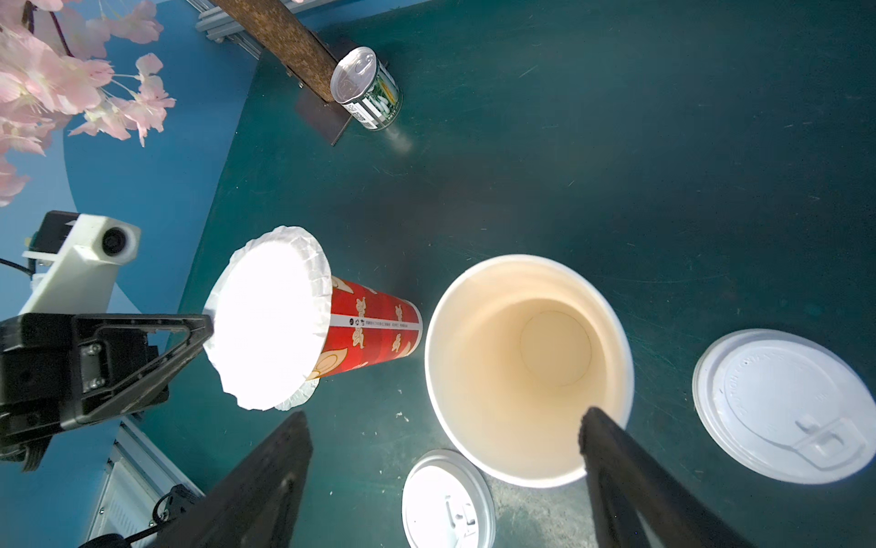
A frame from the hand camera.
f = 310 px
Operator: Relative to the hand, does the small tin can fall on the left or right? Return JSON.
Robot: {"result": "left"}
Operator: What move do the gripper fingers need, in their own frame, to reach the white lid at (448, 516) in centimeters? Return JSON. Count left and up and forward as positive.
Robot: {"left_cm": -0.9, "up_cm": -23.1, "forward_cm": 8.8}
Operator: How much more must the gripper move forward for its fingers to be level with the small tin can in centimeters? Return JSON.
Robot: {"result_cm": 36.5}
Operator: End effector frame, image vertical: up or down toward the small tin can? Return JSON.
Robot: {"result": "up"}
